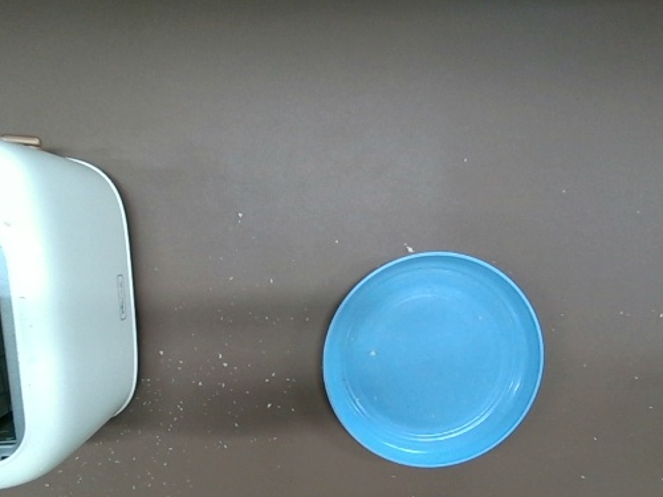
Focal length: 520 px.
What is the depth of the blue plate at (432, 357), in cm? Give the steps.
True span ≈ 19.9 cm
Edges: (324, 359), (542, 359)
Apparent span = 542 − 324 = 218 px
Distance from the camera = focal length × true span ÷ apparent span = 520 × 19.9 ÷ 218 = 47.5 cm
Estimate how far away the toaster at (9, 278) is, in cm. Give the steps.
True span ≈ 21.0 cm
Edges: (7, 142), (13, 485)
Apparent span = √((13 − 7)² + (485 − 142)²) = 343 px
Distance from the camera = focal length × true span ÷ apparent span = 520 × 21.0 ÷ 343 = 31.8 cm
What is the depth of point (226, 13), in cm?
43.0
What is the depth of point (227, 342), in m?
0.474
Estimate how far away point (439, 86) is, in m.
0.446
